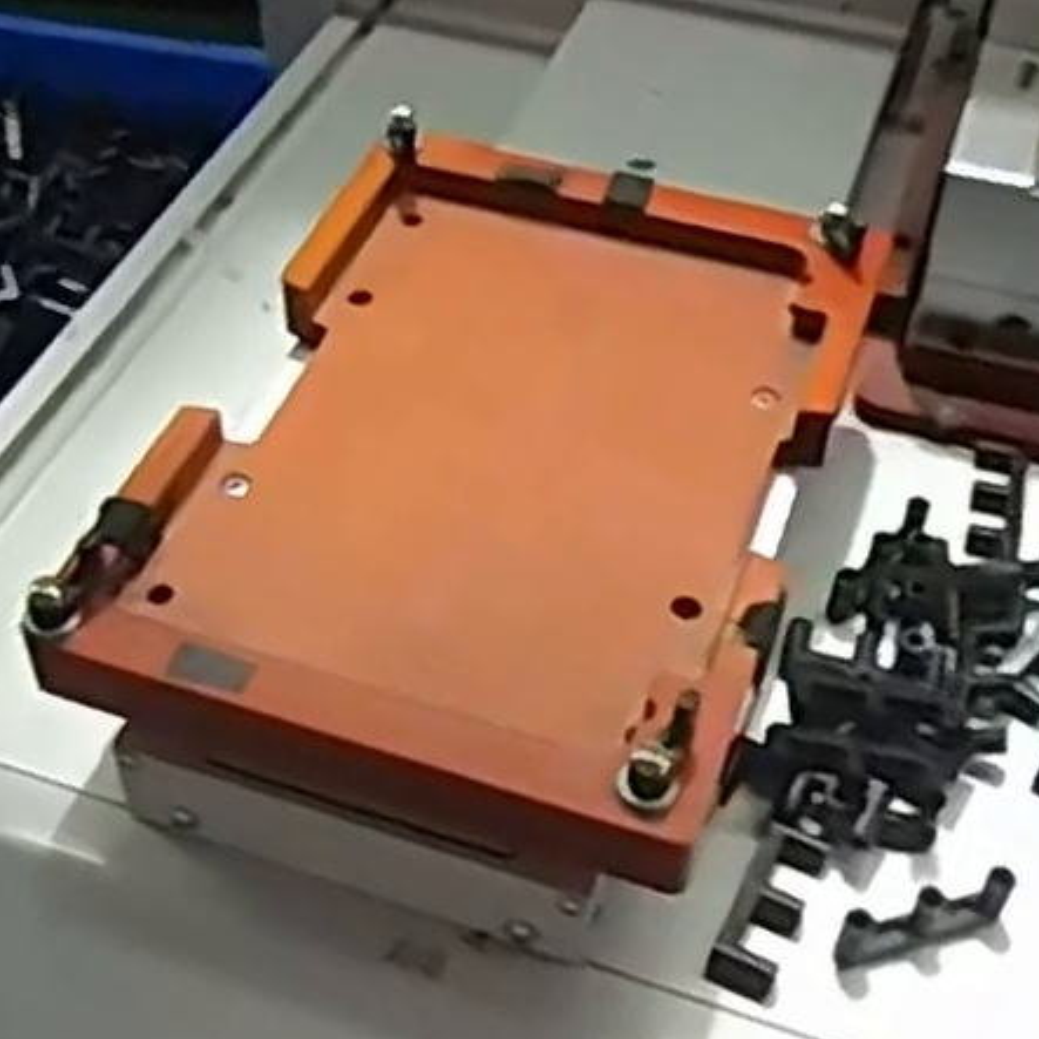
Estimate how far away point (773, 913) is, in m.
0.373
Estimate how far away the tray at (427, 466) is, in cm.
41.0
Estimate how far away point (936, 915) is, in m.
0.365
